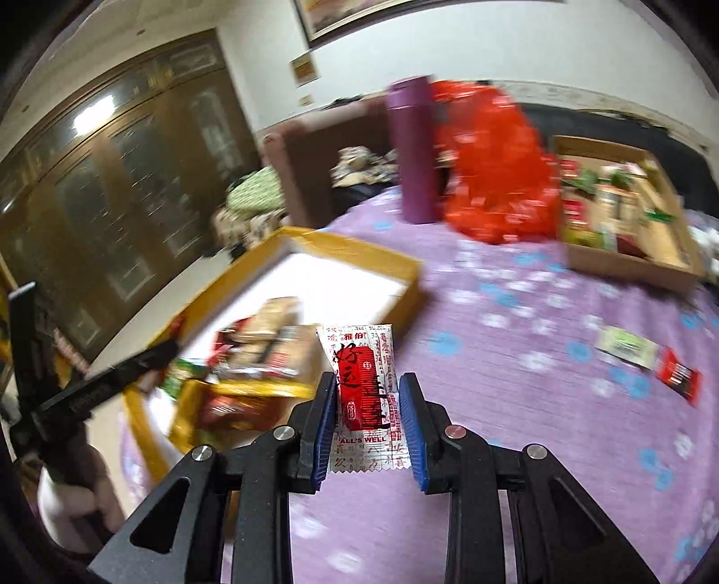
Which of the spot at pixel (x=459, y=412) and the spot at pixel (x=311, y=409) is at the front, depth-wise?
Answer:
the spot at pixel (x=311, y=409)
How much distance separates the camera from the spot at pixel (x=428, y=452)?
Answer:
0.072 m
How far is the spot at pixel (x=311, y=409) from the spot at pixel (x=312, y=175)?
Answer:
1.370 m
